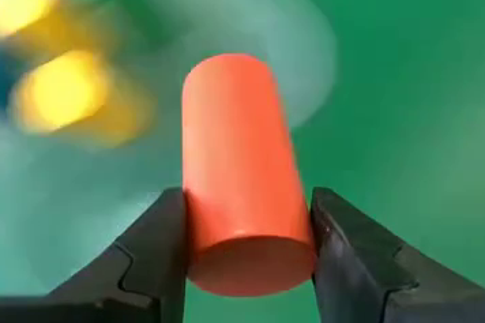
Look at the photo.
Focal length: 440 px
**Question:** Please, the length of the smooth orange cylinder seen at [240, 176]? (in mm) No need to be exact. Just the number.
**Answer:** 62

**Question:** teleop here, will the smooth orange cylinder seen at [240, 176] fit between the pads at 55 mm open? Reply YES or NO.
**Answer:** YES

